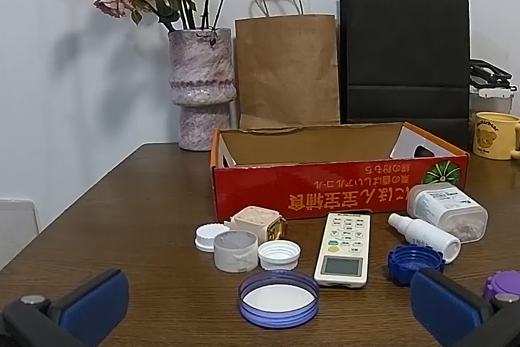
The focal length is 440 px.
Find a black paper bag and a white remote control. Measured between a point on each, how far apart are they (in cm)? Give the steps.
Black paper bag: pixel (403, 38), depth ≈ 81.7 cm
White remote control: pixel (343, 250), depth ≈ 42.4 cm
Difference in the image plane ≈ 37.8 cm
Depth difference = 81.7 - 42.4 = 39.3 cm
Straight-line distance = √(difference in the image plane² + depth difference²) = √(37.8² + 39.3²) = 54.5 cm
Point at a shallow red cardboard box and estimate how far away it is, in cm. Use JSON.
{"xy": [310, 170], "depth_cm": 52.3}
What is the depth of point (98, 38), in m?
0.944
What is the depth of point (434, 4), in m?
0.796
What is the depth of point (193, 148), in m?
0.890
